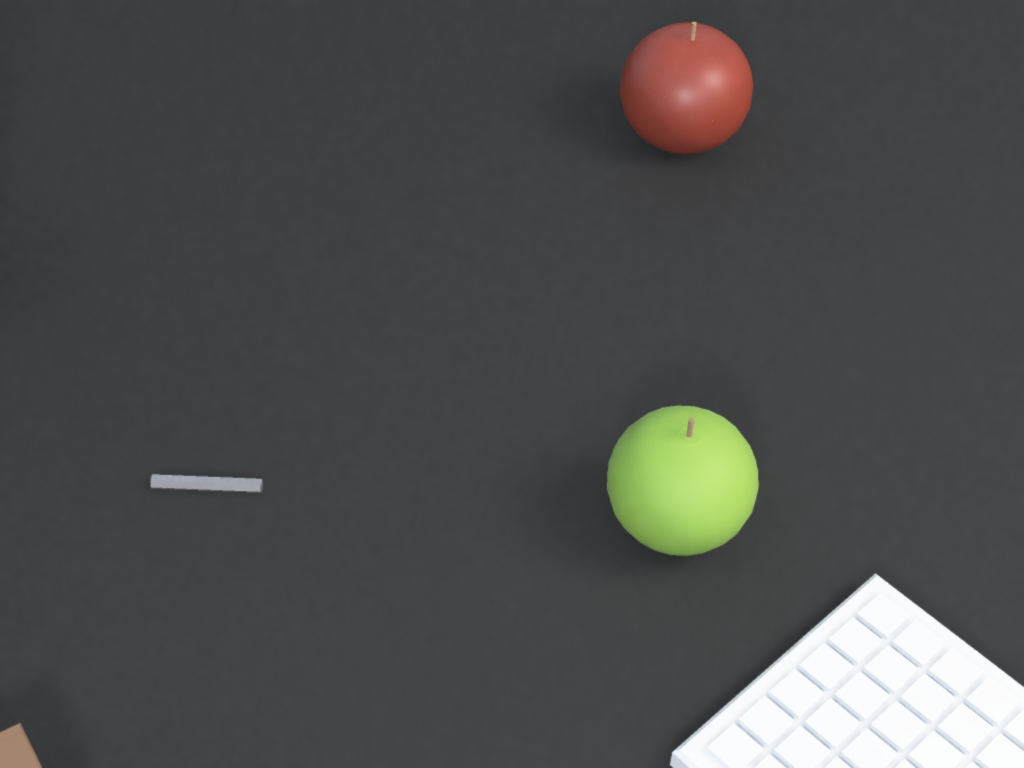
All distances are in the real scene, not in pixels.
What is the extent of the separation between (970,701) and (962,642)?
0.031 meters

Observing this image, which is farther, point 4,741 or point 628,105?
point 628,105

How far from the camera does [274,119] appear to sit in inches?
38.16

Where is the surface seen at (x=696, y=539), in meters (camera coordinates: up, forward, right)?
(-0.067, 0.740, 0.079)

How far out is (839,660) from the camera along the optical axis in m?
0.718

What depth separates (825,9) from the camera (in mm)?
1051

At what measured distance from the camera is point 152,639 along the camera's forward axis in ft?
2.417

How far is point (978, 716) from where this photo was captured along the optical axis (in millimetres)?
701

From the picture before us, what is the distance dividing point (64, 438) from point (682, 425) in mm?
291

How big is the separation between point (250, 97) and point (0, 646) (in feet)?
1.236

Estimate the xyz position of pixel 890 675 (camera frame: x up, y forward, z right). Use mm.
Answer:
(-121, 713, 157)

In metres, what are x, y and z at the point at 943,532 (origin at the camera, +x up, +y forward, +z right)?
(-0.068, 0.785, 0.196)

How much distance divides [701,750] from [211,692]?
8.04 inches

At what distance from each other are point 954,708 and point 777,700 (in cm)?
7.3

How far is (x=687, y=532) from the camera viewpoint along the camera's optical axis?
2.417 ft

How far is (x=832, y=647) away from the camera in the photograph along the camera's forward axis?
72.5 cm

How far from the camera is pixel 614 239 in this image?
910 millimetres

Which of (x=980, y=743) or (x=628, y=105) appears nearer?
(x=980, y=743)

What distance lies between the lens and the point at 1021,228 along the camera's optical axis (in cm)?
92.3

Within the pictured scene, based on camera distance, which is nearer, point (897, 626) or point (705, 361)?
point (897, 626)

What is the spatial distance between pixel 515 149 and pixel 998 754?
43.1 centimetres

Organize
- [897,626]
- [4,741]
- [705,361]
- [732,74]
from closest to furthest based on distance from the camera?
[4,741], [897,626], [705,361], [732,74]

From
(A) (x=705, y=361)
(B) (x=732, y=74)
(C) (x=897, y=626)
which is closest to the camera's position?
(C) (x=897, y=626)
